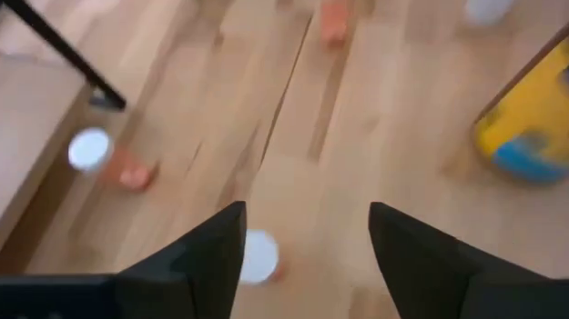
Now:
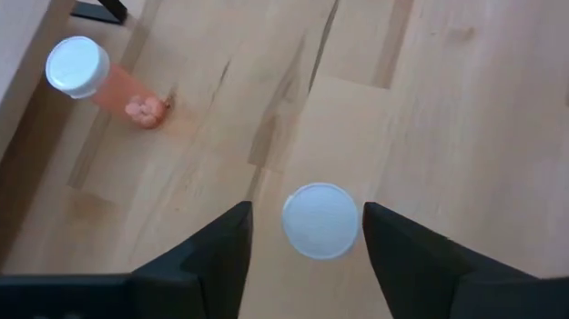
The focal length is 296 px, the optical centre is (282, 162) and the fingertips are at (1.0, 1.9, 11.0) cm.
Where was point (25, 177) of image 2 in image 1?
[29, 234]
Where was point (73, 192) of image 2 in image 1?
[70, 244]
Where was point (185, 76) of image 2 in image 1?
[168, 151]
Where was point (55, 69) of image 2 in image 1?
[75, 154]
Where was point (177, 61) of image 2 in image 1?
[163, 139]
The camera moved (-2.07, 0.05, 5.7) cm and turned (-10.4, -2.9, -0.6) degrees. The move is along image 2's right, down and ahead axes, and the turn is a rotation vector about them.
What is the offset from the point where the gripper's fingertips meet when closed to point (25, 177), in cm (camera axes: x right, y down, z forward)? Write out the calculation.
Same point in image 1: (29, 234)
Lens distortion: small
With the camera's turn undone = (29, 234) rotated by (10.4, 2.9, 0.6) degrees = (59, 175)
Parallax in x = 59 - 25 = 34 px
Pixels from centre = 59 - 282 = -223 px
Depth = (focal length * move right - pixels from centre * move ahead) / parallax = (296 * (-2.07) - (-223) * 5.7) / 34 = (-612.72 - (-1271.1)) / 34 = 658.38 / 34 = 19.4 cm
Right of the camera ~ -17.1 cm
Down from the camera ~ 1.0 cm
Offset = (right, down, depth) - fingertips = (-17.1, 1.0, 19.4) - (1.0, 1.9, 11.0) = (-18.1, -0.9, 8.4) cm
Is that point where the fingertips would close? no
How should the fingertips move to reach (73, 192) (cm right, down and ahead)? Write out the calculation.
Same point in image 1: (70, 244)
Lens distortion: small
With the camera's turn undone = (70, 244) rotated by (10.4, 2.9, 0.6) degrees = (97, 185)
Parallax in x = 97 - 73 = 24 px
Pixels from centre = 97 - 282 = -185 px
Depth = (focal length * move right - pixels from centre * move ahead) / parallax = (296 * (-2.07) - (-185) * 5.7) / 24 = (-612.72 - (-1054.5)) / 24 = 441.78 / 24 = 18.4 cm
Right of the camera ~ -13.1 cm
Down from the camera ~ 1.9 cm
Offset = (right, down, depth) - fingertips = (-13.1, 1.9, 18.4) - (1.0, 1.9, 11.0) = (-14.1, 0.0, 7.4) cm
Is that point where the fingertips would close? no
